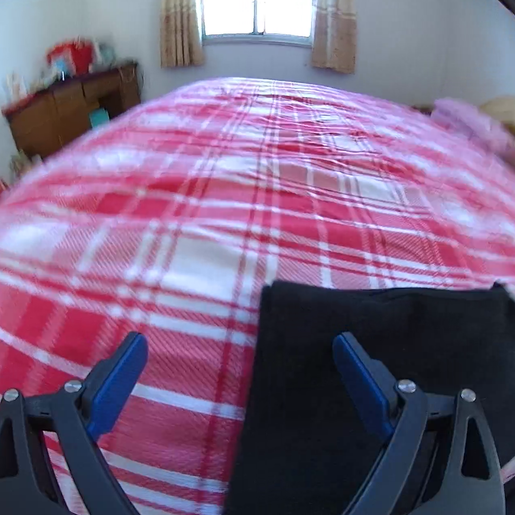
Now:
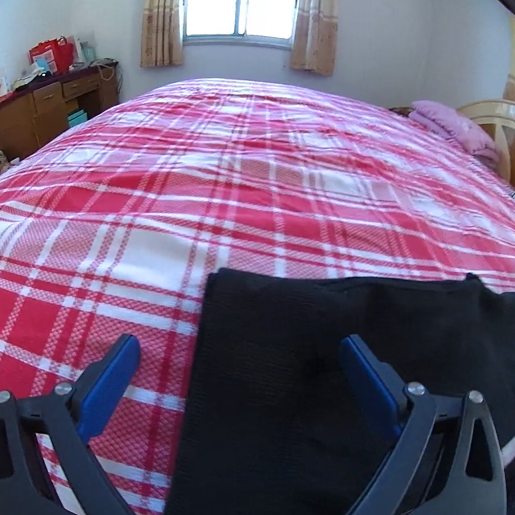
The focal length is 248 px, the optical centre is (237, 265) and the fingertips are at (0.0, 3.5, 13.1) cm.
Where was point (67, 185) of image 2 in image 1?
[103, 190]
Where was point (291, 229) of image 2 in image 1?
[334, 238]
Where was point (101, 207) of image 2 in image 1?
[142, 212]
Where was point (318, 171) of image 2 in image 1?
[353, 176]
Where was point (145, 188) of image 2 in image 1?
[185, 194]
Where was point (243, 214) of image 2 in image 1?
[287, 222]
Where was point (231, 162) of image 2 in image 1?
[269, 167]
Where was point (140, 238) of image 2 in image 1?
[188, 246]
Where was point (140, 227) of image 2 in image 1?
[187, 234]
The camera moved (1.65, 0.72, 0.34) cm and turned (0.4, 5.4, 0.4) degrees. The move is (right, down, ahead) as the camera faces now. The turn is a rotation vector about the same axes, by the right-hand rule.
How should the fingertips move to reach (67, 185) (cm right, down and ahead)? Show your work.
In image 1: (103, 190)
Lens distortion: too large to triangulate
Depth ≈ 19.1 cm
Right of the camera ≈ -16.7 cm
Down from the camera ≈ -7.8 cm
Offset = (right, down, depth) − fingertips = (-16.7, -7.8, 19.1) − (0.0, 3.5, 13.1) = (-16.7, -11.3, 6.0) cm
If I closed now, would that point be between the fingertips? no
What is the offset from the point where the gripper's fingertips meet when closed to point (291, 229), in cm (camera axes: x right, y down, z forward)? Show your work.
In image 1: (334, 238)
Lens distortion: too large to triangulate
Depth ≈ 18.9 cm
Right of the camera = (x − centre x) × depth ÷ focal length = (291 − 237) × 18.9 ÷ 248 = 4.1 cm
Down from the camera = (y − centre y) × depth ÷ focal length = (229 − 265) × 18.9 ÷ 248 = -2.7 cm
Offset = (right, down, depth) − fingertips = (4.1, -2.7, 18.9) − (0.0, 3.5, 13.1) = (4.1, -6.2, 5.8) cm
If I closed now, would that point be between the fingertips? no
